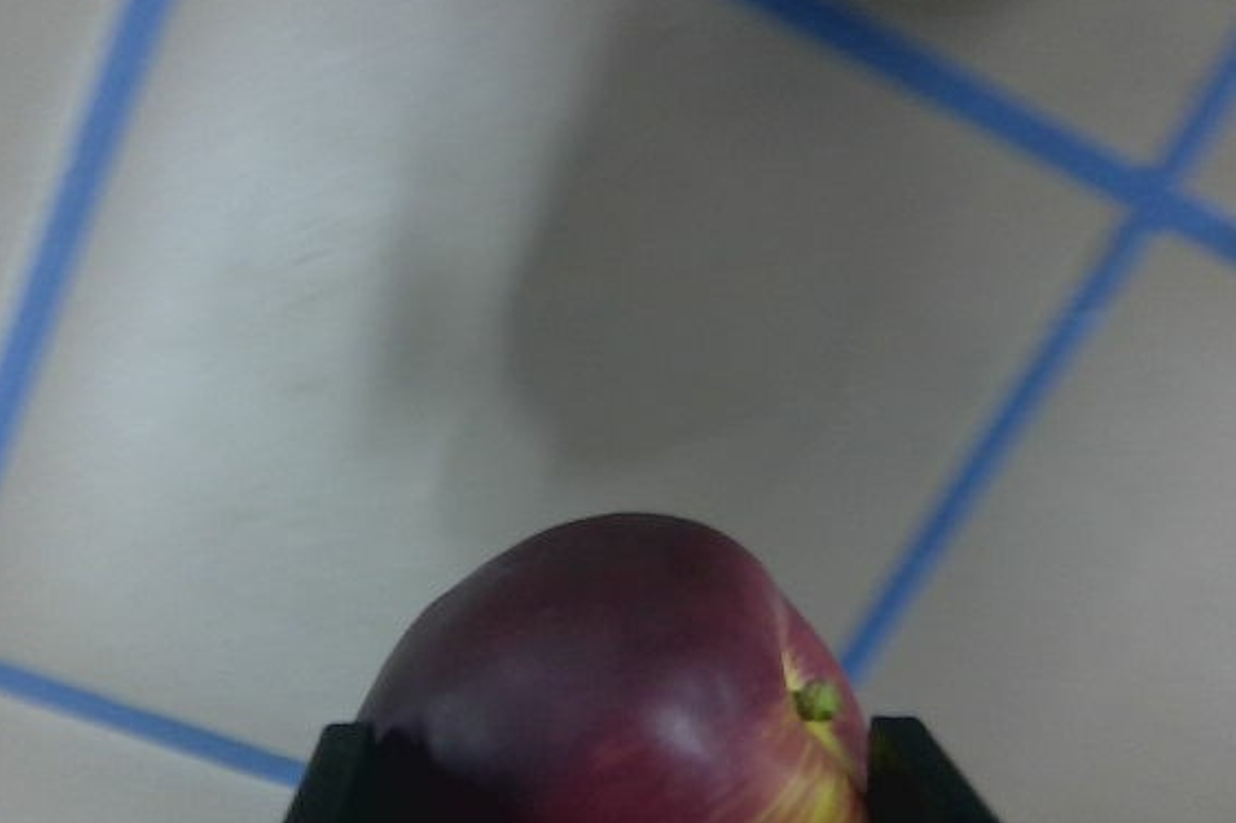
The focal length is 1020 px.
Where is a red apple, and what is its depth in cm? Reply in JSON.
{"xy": [624, 734], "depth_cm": 13.4}
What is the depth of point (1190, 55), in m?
0.24
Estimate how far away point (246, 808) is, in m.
0.29
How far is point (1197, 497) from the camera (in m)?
0.28
